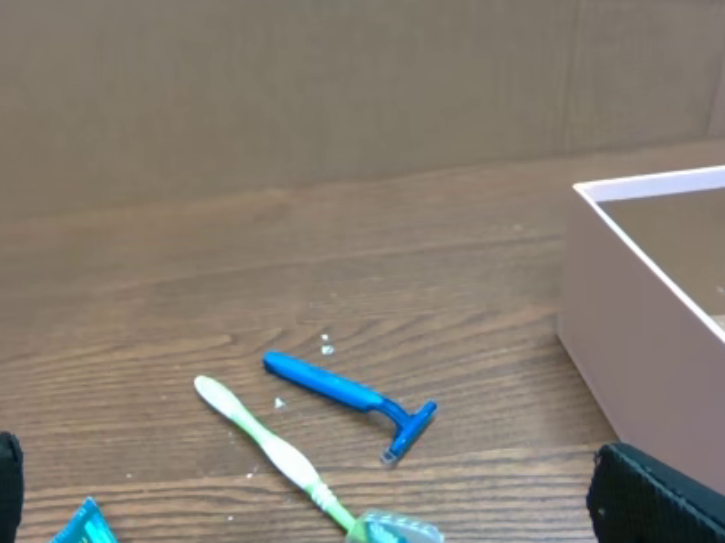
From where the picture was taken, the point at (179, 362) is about 38.3 centimeters away.
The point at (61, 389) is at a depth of 36.9 centimeters.
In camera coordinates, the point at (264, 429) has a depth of 31.2 centimeters.
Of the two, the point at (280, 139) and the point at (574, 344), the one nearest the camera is the point at (574, 344).
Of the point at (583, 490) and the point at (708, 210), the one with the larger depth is the point at (708, 210).
